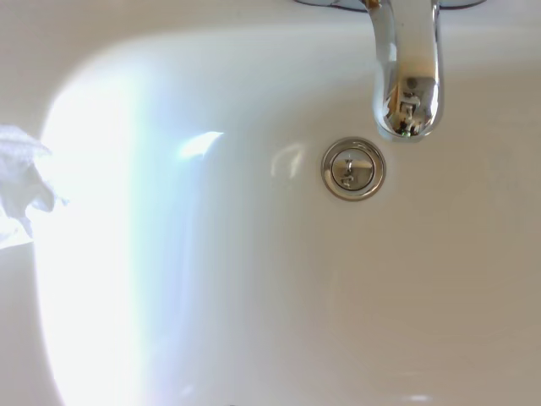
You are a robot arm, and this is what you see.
From the look of it, pixel (x=62, y=88) is 11.8 in from the camera.
Pixel (x=123, y=126) sits 13.3 in from the camera.
In the comparison between pixel (x=58, y=43) and pixel (x=188, y=86), the closer to the camera is pixel (x=58, y=43).
From the look of it, pixel (x=11, y=29) is 11.8 in from the camera.
Of pixel (x=243, y=83) and pixel (x=209, y=19), the more distant from the viewpoint is pixel (x=243, y=83).
